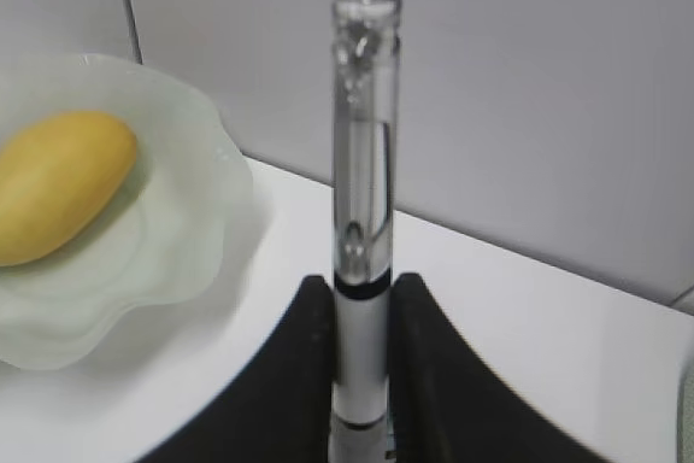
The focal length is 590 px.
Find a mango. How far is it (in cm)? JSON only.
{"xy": [48, 182], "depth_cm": 33.1}
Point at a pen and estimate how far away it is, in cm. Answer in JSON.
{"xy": [365, 207], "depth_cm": 9.3}
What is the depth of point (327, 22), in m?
0.32
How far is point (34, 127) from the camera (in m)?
0.35
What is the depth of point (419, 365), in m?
0.09
